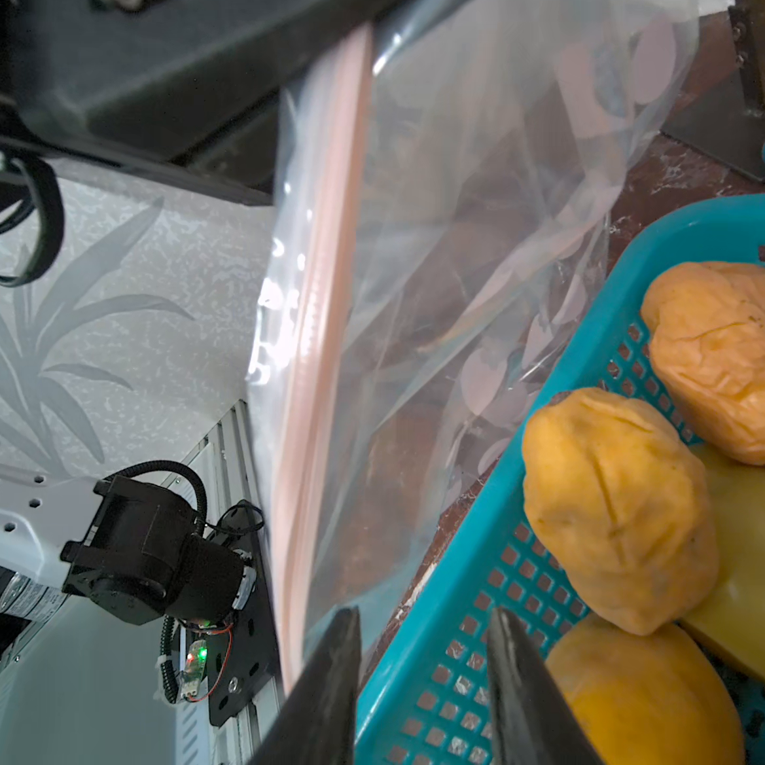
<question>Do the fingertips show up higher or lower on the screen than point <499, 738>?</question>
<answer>Higher.</answer>
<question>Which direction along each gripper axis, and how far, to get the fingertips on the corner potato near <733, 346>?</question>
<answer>Right by 4.8 inches, up by 0.8 inches, forward by 3.9 inches.</answer>
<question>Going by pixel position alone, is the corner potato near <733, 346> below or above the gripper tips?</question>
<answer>Above.</answer>
